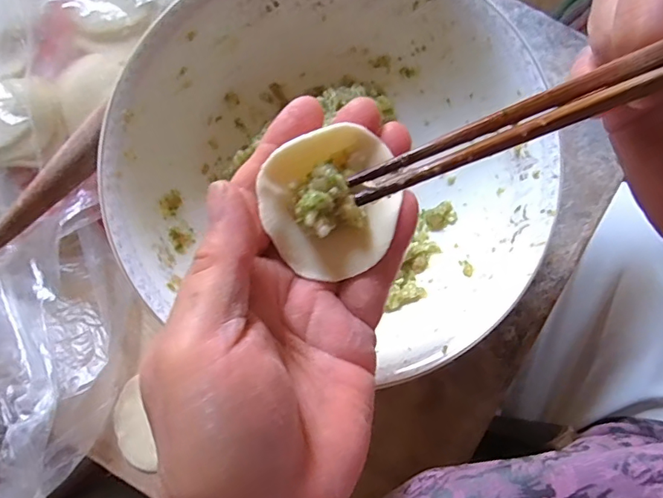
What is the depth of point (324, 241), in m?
0.162
